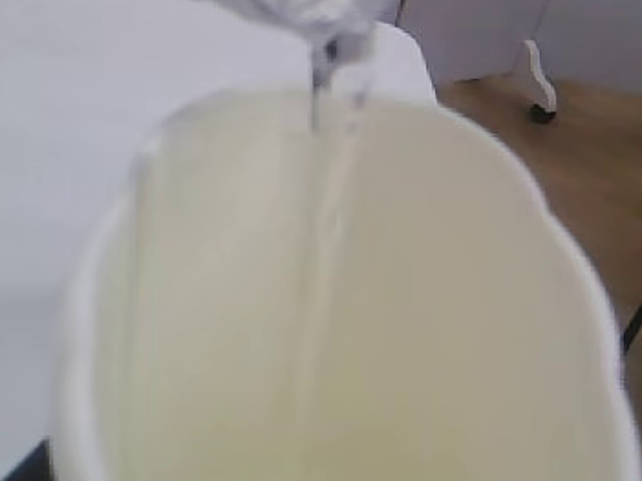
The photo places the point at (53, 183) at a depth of 0.34m.
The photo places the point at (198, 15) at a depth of 0.47m.
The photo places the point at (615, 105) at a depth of 2.03m.
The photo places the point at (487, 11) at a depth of 1.81m.
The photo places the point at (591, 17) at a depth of 1.88m.
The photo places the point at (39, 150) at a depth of 0.35m.
